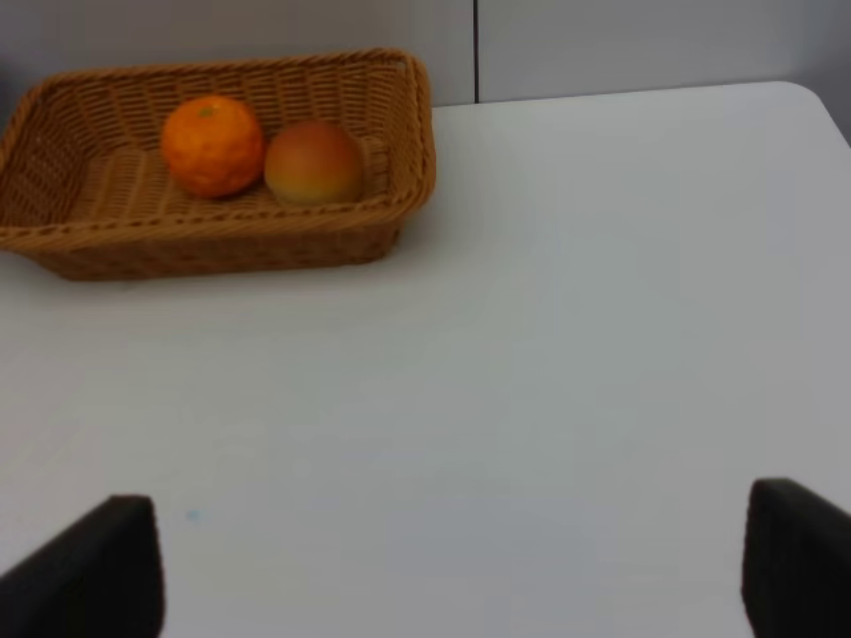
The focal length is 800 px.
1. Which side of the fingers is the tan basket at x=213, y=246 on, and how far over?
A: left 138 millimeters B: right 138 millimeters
A: left 138 millimeters
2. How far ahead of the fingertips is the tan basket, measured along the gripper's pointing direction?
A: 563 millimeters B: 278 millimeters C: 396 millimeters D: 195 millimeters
C: 396 millimeters
